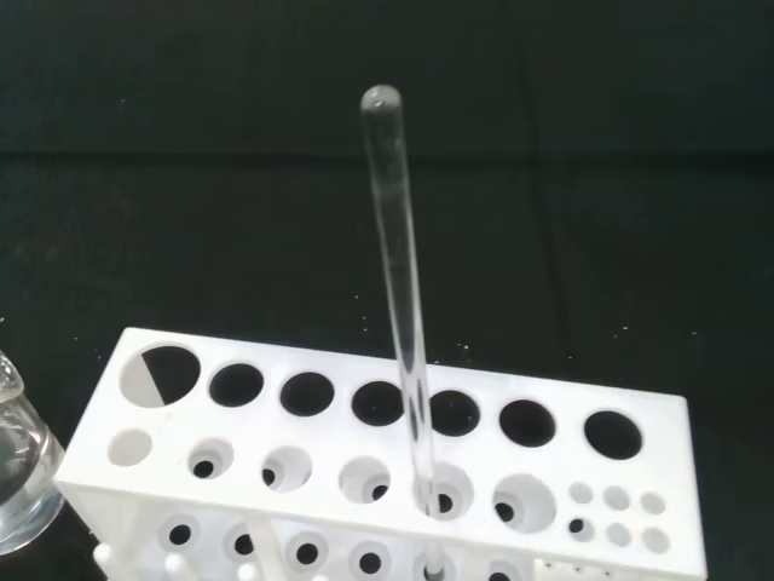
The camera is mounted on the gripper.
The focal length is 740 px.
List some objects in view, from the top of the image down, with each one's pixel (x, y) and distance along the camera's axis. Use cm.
- glass stirring rod: [380, 105]; 14.3 cm
- clear glass beaker: [30, 455]; 32.5 cm
- white test tube rack: [190, 458]; 27.1 cm

